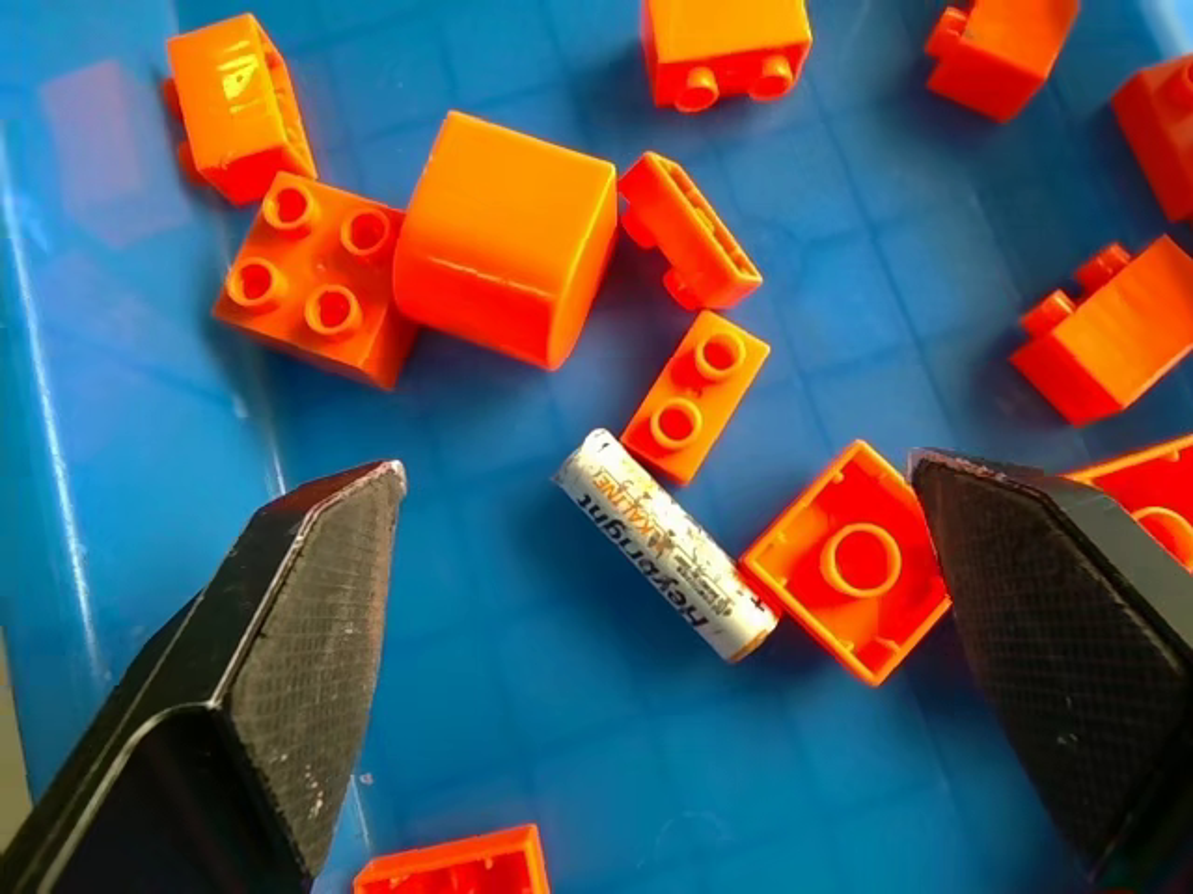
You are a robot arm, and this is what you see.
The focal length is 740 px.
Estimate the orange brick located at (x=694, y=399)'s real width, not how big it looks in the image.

1.5 cm

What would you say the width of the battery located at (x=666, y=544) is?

1.3 cm

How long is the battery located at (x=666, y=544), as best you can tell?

4.6 cm

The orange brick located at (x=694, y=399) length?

3.0 cm

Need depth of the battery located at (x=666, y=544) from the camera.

12.6 cm

